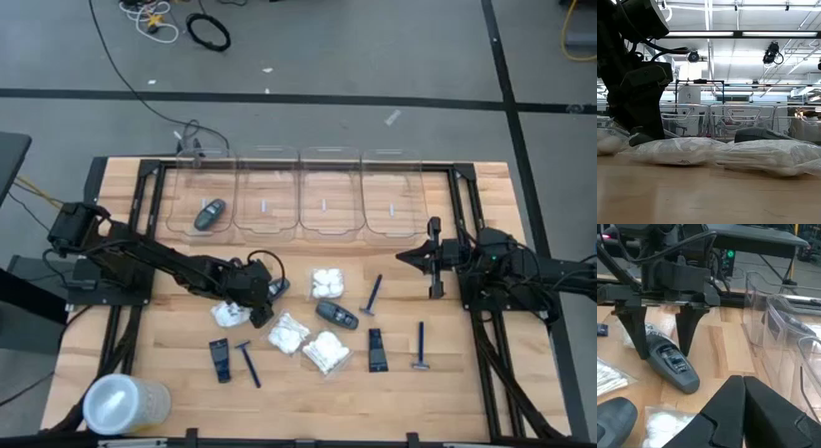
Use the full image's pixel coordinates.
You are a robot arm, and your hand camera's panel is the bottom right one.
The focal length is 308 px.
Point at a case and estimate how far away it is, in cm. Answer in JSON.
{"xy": [675, 368], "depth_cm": 40.4}
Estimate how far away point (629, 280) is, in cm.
71.5
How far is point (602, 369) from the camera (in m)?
0.40
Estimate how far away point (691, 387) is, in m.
0.40
